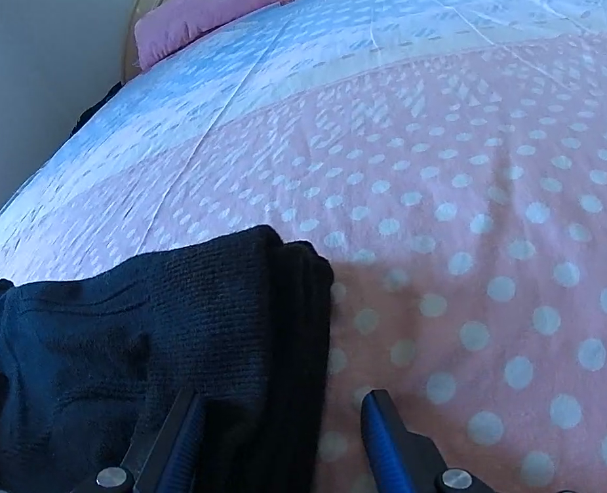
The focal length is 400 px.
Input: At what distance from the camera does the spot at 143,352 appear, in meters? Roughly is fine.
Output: 0.13 meters
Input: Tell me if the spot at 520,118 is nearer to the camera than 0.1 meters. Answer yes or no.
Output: No
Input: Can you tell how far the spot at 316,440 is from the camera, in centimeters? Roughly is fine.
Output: 11 centimeters
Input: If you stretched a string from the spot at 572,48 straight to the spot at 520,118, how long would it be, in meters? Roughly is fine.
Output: 0.14 meters
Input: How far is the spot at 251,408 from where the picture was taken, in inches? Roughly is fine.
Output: 4 inches
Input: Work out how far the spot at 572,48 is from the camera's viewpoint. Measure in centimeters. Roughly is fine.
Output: 24 centimeters
